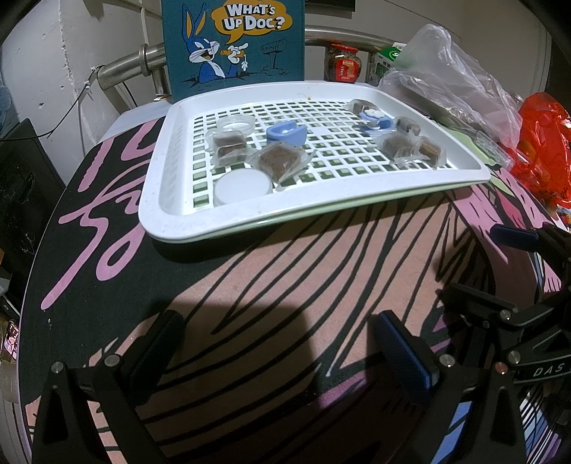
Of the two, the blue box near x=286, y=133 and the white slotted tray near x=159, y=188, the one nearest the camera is the white slotted tray.
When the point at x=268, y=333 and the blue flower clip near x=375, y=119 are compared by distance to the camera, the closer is the point at x=268, y=333.
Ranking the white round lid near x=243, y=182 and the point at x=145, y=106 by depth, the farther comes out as the point at x=145, y=106.
